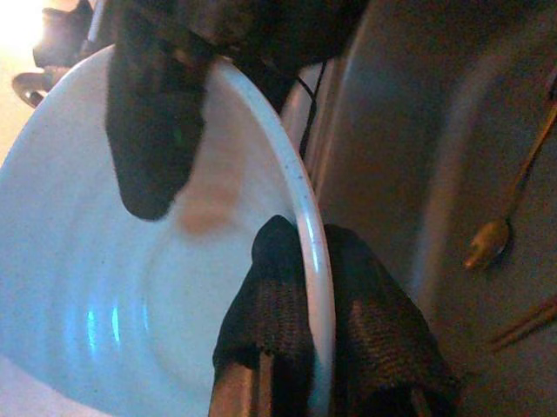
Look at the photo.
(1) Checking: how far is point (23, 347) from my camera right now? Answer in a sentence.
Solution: Measured from the camera, point (23, 347) is 6.1in away.
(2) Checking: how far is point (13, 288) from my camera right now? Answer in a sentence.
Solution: Measured from the camera, point (13, 288) is 6.2in away.
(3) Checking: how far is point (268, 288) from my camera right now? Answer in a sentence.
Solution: Measured from the camera, point (268, 288) is 2.5in away.
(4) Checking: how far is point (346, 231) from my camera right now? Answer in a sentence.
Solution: Measured from the camera, point (346, 231) is 3.0in away.
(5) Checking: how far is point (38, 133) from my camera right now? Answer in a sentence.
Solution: Measured from the camera, point (38, 133) is 5.8in away.
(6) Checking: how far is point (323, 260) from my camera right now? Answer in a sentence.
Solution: Measured from the camera, point (323, 260) is 2.6in away.
